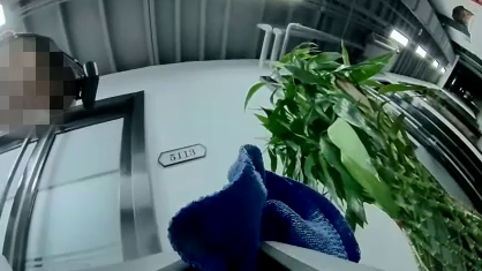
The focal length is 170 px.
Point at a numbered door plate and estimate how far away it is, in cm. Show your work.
Location: (191, 152)
Endpoints: (158, 161), (205, 149)
Span in pixels = √((205 − 158)² + (161 − 149)²) = 49 px
Physical span ≈ 26.6 cm
Distance from the camera = focal length × physical span ÷ span in pixels = 170 × 26.6 ÷ 49 = 92.3 cm
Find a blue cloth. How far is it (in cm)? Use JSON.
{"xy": [218, 234], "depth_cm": 7.6}
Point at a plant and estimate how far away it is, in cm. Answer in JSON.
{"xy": [336, 140], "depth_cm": 36.7}
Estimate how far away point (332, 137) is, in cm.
37.6
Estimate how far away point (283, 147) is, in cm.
73.6
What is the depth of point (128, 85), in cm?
146.8
